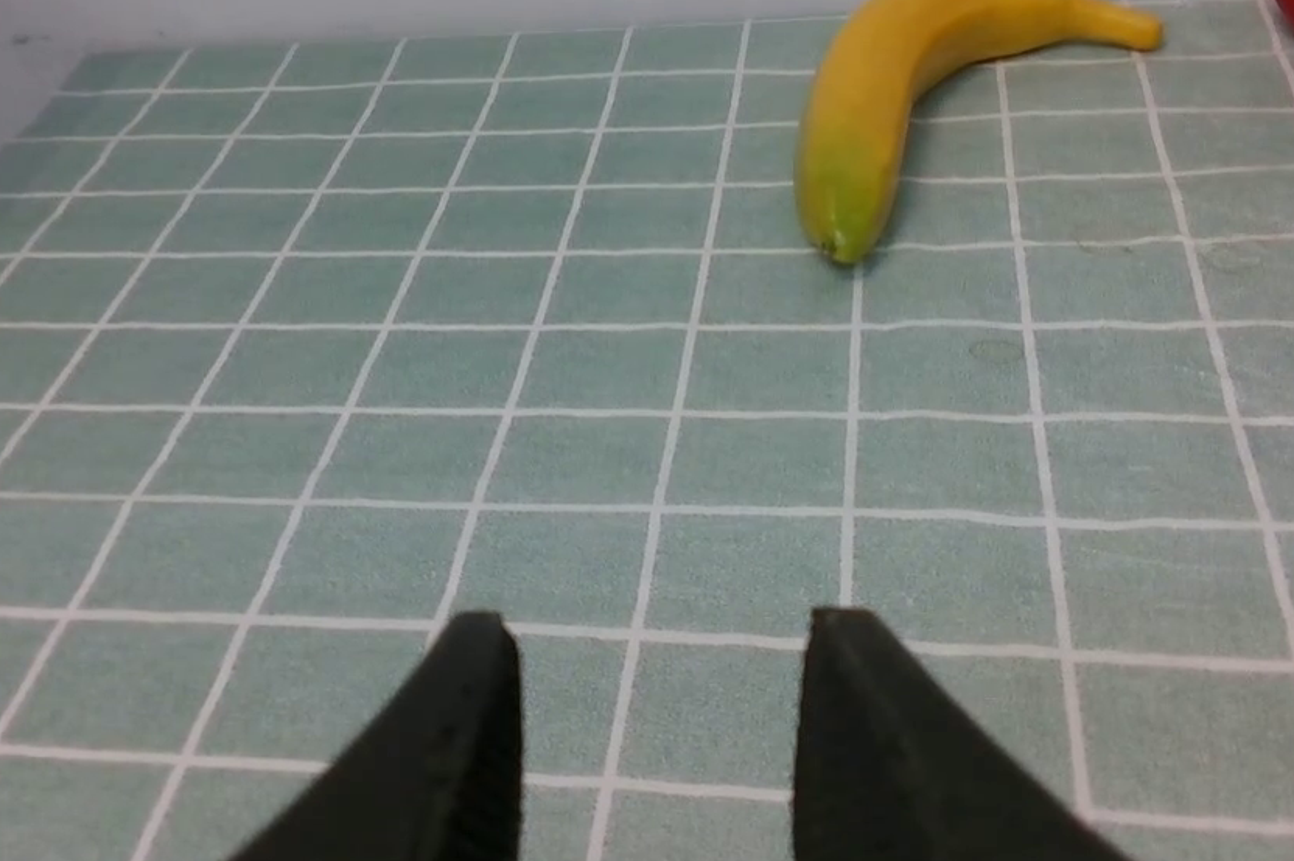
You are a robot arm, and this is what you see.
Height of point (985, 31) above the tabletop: 1.8 centimeters
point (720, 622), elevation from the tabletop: 0.0 centimeters
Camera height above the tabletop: 24.4 centimeters
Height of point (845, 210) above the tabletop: 1.7 centimeters
